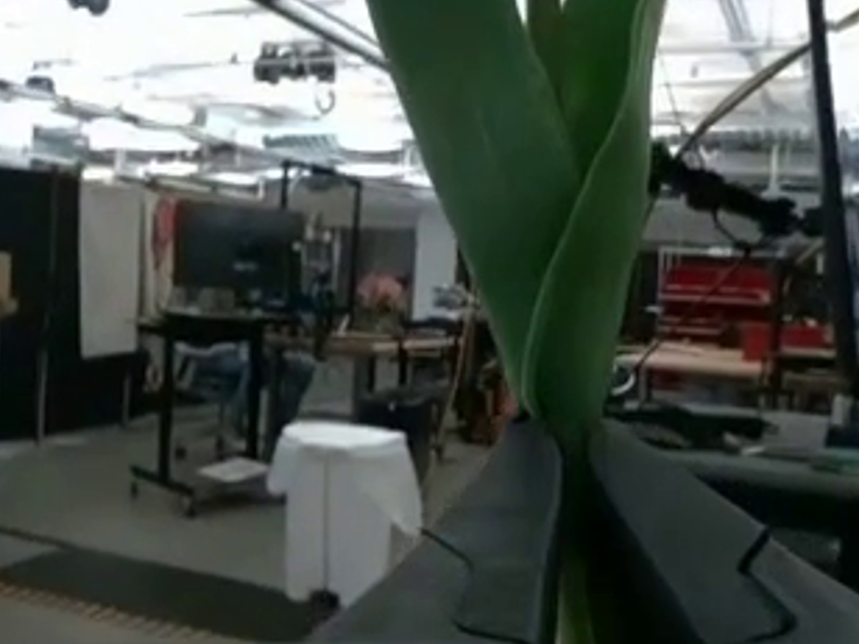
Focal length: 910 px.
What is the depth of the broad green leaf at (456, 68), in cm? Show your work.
Real span ≈ 1.6 cm
Edges: (397, 91), (527, 42)
Span in the image = √((527 - 397)² + (91 - 42)²) = 139 px
Depth = focal length × real span / span in the image = 910 × 1.6 / 139 = 10.5 cm
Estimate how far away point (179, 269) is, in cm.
417.8
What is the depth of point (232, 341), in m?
4.384
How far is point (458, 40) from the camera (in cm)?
10.2
